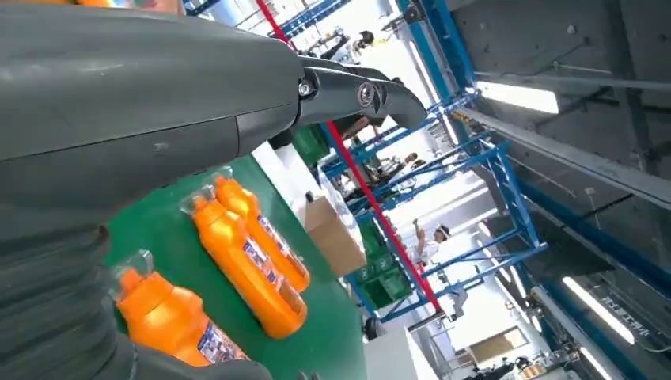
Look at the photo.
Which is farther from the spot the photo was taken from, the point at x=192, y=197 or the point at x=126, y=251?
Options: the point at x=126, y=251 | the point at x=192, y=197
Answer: the point at x=192, y=197
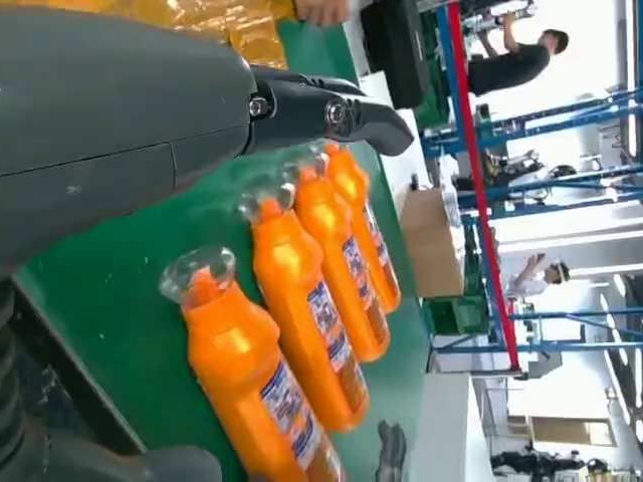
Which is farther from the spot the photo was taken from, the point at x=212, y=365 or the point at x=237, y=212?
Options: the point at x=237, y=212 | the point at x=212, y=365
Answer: the point at x=237, y=212
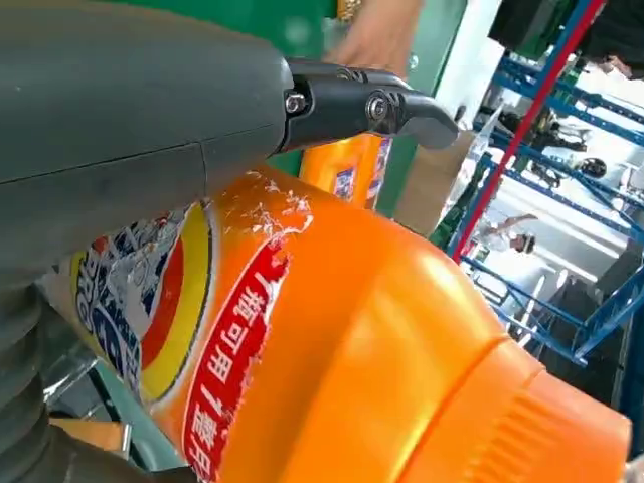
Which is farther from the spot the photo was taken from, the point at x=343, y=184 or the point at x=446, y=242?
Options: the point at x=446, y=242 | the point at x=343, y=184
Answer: the point at x=446, y=242
